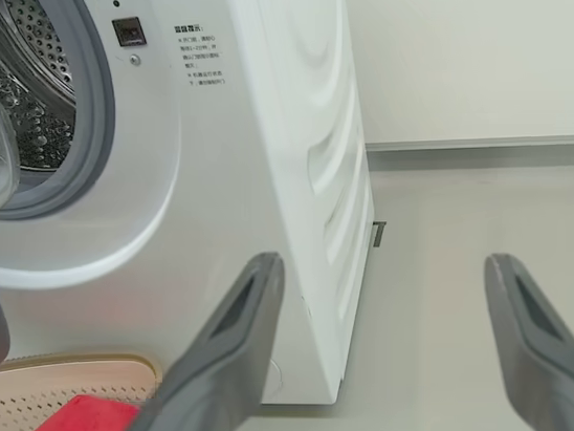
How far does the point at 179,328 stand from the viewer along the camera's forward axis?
22.09 inches

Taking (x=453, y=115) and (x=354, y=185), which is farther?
(x=453, y=115)

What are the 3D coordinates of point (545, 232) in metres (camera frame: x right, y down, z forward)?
(0.443, 0.026, 0.836)

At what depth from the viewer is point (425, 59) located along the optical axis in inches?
37.04

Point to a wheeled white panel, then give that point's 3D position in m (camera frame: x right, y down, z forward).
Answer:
(531, 1), at (0.406, -0.359, 0.839)

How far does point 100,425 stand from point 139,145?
288mm

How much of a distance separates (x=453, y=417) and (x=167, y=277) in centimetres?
35.9

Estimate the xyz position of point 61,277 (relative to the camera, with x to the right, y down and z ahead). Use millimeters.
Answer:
(-227, 64, 555)

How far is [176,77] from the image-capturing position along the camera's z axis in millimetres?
419

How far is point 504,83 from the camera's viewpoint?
0.925 m

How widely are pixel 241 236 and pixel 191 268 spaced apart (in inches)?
2.73

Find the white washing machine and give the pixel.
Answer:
(259, 108)

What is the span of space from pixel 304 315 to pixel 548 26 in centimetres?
68.8

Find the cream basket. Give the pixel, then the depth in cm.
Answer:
[52,368], 58.5 cm

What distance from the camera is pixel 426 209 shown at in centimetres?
98.6

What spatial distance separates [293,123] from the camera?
50.1cm

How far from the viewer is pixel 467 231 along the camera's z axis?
2.922 feet

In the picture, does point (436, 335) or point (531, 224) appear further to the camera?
point (531, 224)

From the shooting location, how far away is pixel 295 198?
19.46 inches

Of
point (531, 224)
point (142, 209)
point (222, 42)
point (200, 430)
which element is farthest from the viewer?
point (531, 224)
